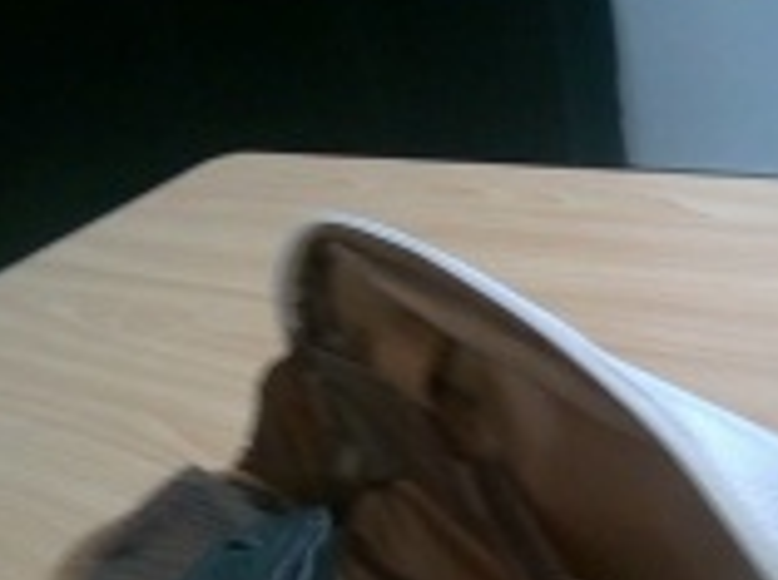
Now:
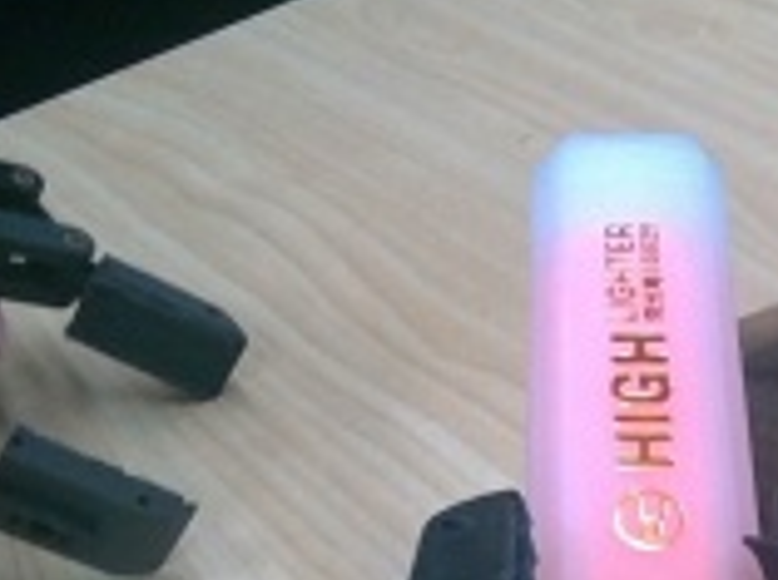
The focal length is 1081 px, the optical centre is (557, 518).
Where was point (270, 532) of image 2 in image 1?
out of view
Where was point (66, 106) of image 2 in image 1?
out of view
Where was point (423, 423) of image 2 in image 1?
out of view
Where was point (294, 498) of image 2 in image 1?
out of view
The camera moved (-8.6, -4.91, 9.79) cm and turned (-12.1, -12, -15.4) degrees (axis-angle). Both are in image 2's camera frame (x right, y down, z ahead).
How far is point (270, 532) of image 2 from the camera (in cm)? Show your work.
Same point in image 1: out of view, so can't triangulate
Depth ≈ 25.2 cm
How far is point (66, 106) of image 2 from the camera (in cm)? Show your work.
Same point in image 1: out of view, so can't triangulate
Depth ≈ 43.0 cm
